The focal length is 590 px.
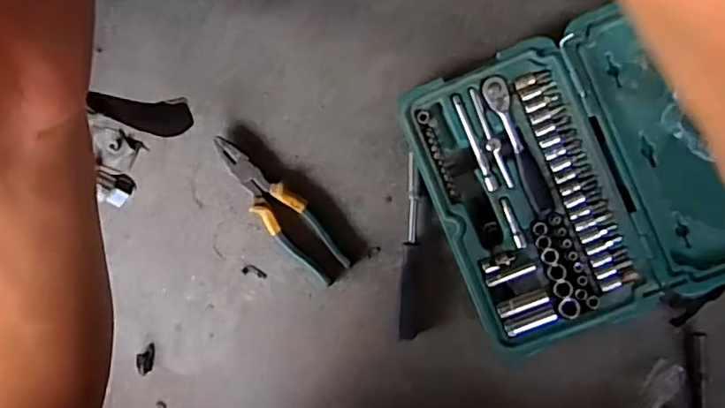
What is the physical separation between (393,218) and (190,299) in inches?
9.61

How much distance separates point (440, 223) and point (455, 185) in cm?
4.6

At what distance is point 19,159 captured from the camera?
131 millimetres

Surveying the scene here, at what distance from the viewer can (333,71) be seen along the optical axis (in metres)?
0.639

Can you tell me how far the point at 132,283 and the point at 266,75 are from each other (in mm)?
278

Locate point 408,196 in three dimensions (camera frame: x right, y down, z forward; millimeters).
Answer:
(49, -8, 624)

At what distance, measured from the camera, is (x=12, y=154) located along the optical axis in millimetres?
128

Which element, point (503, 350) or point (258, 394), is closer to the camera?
point (503, 350)

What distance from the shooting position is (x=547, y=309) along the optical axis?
580 mm

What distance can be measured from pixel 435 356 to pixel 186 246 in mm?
299

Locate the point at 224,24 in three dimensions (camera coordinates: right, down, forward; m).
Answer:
(-0.154, -0.200, 0.659)

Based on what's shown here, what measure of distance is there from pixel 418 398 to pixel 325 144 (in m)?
0.290

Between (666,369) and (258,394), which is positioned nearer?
(666,369)

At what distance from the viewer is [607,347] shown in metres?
0.603

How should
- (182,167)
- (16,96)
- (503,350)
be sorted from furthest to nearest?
(182,167)
(503,350)
(16,96)

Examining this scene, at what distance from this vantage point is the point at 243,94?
651mm

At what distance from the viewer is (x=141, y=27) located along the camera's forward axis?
669 millimetres

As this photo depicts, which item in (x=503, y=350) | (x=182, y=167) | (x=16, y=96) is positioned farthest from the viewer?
(x=182, y=167)

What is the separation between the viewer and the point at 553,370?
61.4 cm

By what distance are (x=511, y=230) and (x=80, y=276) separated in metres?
0.466

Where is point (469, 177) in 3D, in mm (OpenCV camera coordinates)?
(109, -28, 608)

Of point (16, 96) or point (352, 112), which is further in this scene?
point (352, 112)

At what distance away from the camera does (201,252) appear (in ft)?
2.165
